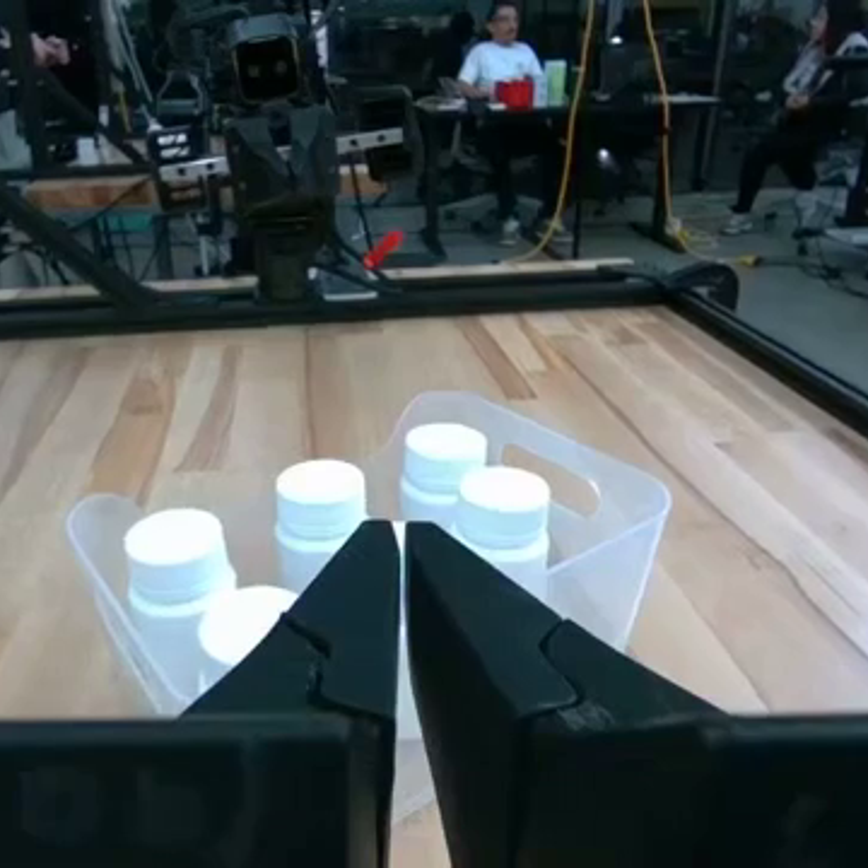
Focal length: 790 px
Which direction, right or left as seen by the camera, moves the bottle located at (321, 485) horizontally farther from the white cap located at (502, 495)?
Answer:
left
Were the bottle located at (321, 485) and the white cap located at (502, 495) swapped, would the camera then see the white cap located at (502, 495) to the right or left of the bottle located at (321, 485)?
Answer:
left
